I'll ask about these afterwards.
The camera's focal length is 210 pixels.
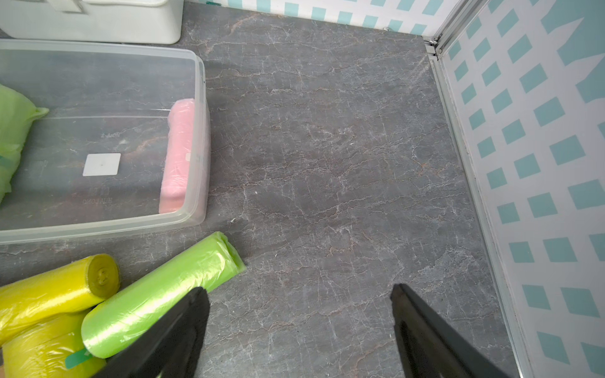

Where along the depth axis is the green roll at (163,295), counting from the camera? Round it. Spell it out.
twenty-two centimetres
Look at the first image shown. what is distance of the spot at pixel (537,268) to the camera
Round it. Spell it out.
thirty-two centimetres
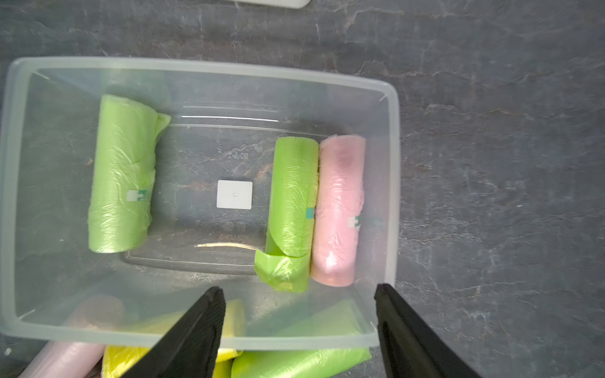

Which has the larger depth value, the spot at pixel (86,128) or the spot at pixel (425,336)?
the spot at pixel (86,128)
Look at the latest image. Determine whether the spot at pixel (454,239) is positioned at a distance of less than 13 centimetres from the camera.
nope
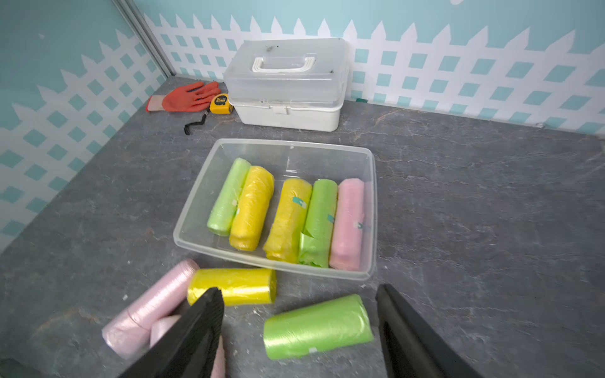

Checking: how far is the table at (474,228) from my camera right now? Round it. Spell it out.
thirty-six centimetres
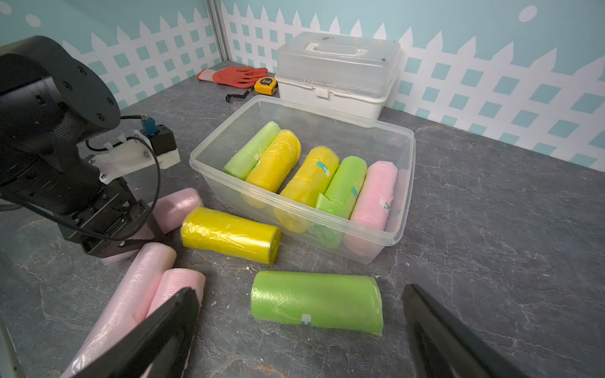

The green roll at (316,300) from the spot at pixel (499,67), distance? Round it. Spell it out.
fifty-five centimetres
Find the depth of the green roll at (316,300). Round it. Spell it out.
twenty-three centimetres
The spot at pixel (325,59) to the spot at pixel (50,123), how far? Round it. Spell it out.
forty-three centimetres
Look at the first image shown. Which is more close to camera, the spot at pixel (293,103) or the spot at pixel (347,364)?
the spot at pixel (347,364)
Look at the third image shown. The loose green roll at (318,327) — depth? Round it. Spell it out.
twenty-eight centimetres
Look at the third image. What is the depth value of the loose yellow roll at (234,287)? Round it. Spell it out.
thirty-two centimetres
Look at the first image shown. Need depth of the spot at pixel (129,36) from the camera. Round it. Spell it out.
thirty-six centimetres
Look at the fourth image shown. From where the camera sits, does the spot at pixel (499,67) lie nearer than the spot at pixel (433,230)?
nope
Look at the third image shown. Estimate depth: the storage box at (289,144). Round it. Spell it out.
thirty-nine centimetres
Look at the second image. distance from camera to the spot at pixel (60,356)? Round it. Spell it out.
twenty-one centimetres
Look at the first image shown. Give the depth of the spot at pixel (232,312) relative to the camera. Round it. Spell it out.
twenty-five centimetres
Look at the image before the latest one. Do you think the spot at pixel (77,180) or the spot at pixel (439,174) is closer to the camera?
the spot at pixel (439,174)
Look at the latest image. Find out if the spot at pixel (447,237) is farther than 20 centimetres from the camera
yep
